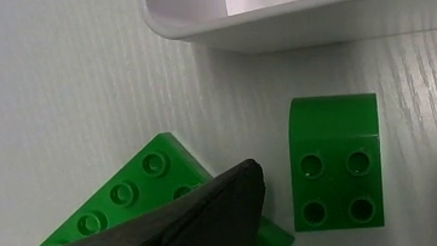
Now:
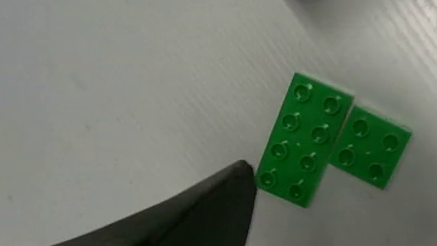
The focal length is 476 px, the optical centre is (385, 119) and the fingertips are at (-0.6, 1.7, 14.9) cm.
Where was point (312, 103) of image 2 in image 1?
[165, 181]
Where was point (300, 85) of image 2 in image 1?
[155, 154]
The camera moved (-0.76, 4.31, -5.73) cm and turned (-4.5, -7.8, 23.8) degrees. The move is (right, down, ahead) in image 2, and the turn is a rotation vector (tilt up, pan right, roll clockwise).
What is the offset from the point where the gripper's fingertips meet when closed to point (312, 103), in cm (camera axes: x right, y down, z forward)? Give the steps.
In image 1: (165, 181)
Lens distortion: small
Without the rotation = (165, 181) rotated by (4.5, 7.8, -23.8) degrees = (273, 208)
Parallax in y = 208 - 103 = 105 px
Pixels from centre = 208 - 119 = 89 px
Depth = (focal length * move down - pixels from centre * move ahead) / parallax = (476 * 4.31 - 89 * (-5.73)) / 105 = (2051.56 - (-509.97)) / 105 = 2561.53 / 105 = 24.4 cm
Right of the camera = (x - centre x) * depth / focal length = (312 - 385) * 24.4 / 476 = -3.7 cm
Down from the camera = (y - centre y) * depth / focal length = (103 - 119) * 24.4 / 476 = -0.8 cm
From the fingertips = (right, down, depth) - fingertips = (-3.7, -0.8, 24.4) - (-0.6, 1.7, 14.9) = (-3.1, -2.5, 9.5) cm
Between the fingers? no
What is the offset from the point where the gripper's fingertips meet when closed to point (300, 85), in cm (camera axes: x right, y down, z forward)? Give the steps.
In image 1: (155, 154)
Lens distortion: small
Without the rotation = (155, 154) rotated by (4.5, 7.8, -23.8) degrees = (254, 188)
Parallax in y = 188 - 85 = 103 px
Pixels from centre = 188 - 119 = 69 px
Depth = (focal length * move down - pixels from centre * move ahead) / parallax = (476 * 4.31 - 69 * (-5.73)) / 103 = (2051.56 - (-395.37)) / 103 = 2446.93 / 103 = 23.8 cm
Right of the camera = (x - centre x) * depth / focal length = (300 - 385) * 23.8 / 476 = -4.2 cm
Down from the camera = (y - centre y) * depth / focal length = (85 - 119) * 23.8 / 476 = -1.7 cm
From the fingertips = (right, down, depth) - fingertips = (-4.2, -1.7, 23.8) - (-0.6, 1.7, 14.9) = (-3.6, -3.4, 8.9) cm
Between the fingers? no
